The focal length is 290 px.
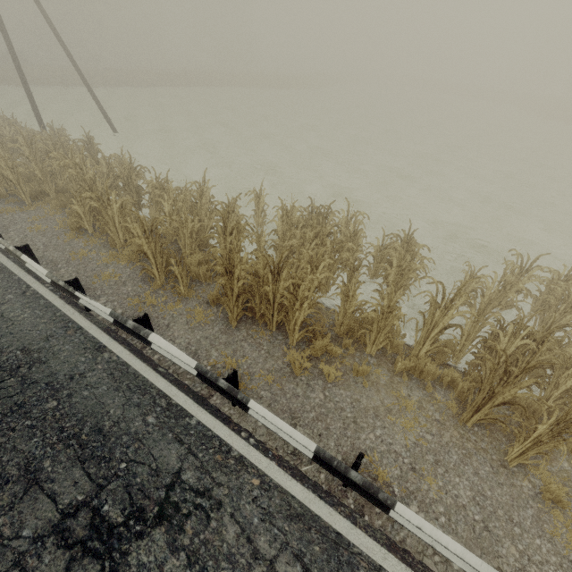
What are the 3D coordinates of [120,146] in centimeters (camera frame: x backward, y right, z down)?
(-1795, -1041, -878)

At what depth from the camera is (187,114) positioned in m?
26.5

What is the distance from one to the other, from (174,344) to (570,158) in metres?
31.8

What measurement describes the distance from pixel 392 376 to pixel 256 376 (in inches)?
101

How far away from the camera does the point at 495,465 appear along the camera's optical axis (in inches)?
171

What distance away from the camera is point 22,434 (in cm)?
404

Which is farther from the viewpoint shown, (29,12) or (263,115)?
(29,12)

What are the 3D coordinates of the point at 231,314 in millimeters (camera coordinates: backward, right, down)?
(-5805, -1097, 571)

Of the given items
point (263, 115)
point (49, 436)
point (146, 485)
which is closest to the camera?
point (146, 485)

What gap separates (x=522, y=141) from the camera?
2606 centimetres

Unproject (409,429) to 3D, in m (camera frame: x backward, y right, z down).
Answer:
(-4.67, 2.02, 2.34)

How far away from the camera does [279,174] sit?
1569 cm

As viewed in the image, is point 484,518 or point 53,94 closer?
point 484,518

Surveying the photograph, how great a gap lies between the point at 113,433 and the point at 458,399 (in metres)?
5.71

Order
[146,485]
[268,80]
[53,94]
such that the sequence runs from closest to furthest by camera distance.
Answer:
1. [146,485]
2. [53,94]
3. [268,80]

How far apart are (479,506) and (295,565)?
104 inches

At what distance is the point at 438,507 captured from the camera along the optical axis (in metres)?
3.88

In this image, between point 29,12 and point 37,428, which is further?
point 29,12

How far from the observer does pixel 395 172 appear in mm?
17500

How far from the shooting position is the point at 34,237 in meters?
8.34

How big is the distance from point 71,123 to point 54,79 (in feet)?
59.4
